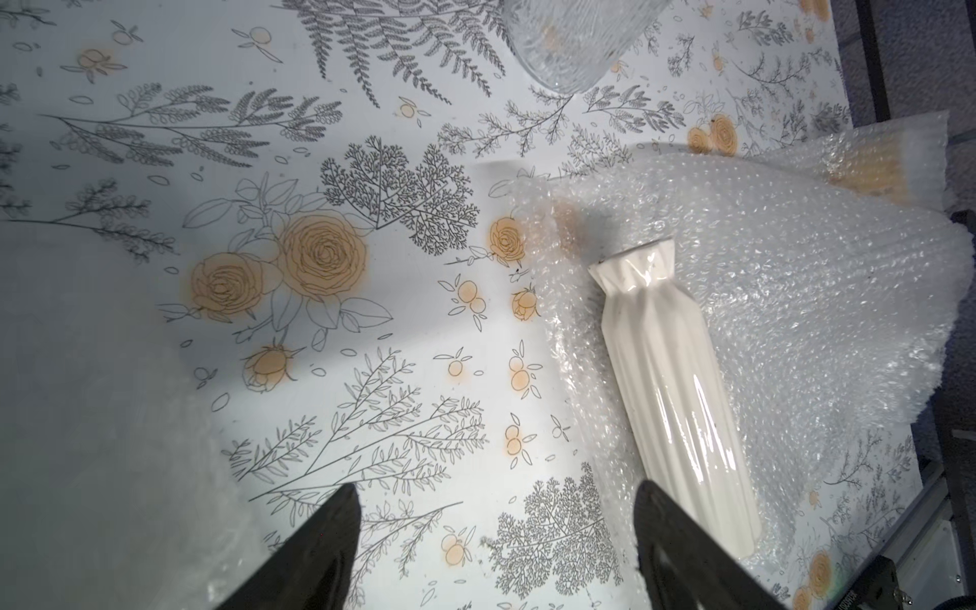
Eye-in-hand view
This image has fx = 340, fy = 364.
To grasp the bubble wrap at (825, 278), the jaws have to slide right.
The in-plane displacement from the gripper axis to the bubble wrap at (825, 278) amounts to 29 cm to the right and 3 cm down.
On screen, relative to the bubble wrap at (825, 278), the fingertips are lower.
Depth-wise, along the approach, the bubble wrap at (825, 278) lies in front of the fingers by 21 cm.
